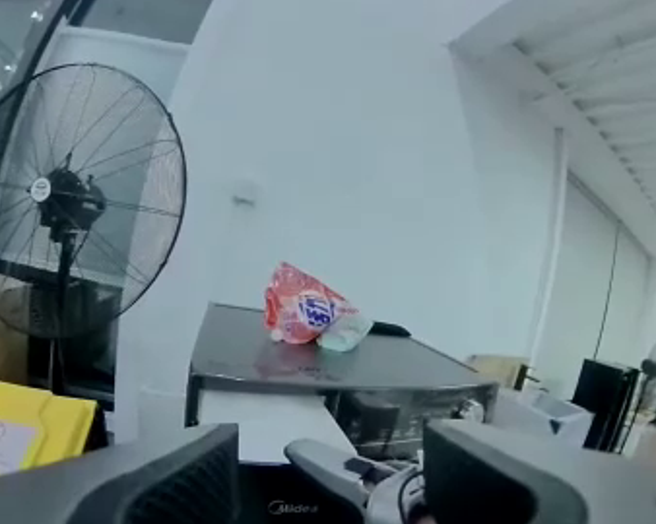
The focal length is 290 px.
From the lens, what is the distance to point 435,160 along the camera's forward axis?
138.8cm

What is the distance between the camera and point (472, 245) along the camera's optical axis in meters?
1.493

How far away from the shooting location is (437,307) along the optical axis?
143.1cm

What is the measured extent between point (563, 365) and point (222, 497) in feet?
10.239

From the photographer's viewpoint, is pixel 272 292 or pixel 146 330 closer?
pixel 272 292

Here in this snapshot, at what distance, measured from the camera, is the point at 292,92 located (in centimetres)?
114.0

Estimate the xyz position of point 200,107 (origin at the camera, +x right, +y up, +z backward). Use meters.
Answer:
(-0.495, 0.605, -1.027)

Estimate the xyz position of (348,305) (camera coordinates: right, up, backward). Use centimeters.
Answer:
(4.4, -9.5, -63.1)

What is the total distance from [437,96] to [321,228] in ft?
3.159

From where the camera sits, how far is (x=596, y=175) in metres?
2.047

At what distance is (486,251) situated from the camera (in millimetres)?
1531

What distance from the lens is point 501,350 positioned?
1.631 metres

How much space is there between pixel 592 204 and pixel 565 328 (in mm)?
1252

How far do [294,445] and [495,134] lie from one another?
1.906 m

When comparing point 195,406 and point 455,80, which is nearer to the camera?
point 195,406

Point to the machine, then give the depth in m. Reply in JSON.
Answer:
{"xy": [294, 363], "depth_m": 0.457}

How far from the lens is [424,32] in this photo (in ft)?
4.375

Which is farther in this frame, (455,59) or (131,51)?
(455,59)
